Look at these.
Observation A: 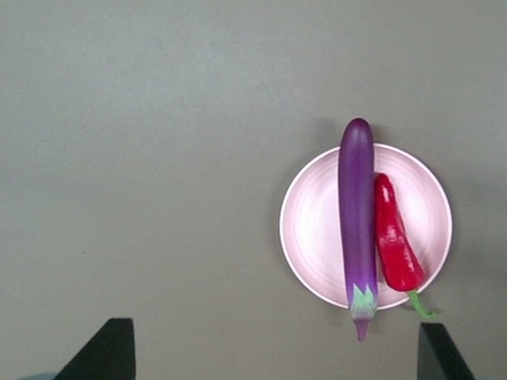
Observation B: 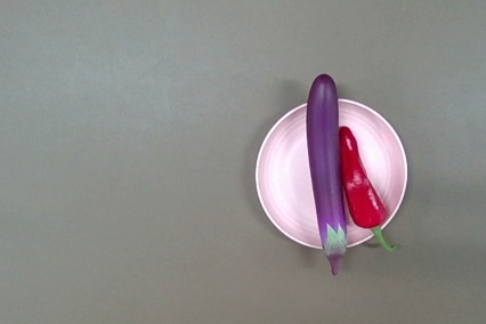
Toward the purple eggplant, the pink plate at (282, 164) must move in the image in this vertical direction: up.
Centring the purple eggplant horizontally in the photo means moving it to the left.
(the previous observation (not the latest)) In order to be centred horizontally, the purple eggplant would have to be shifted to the left.
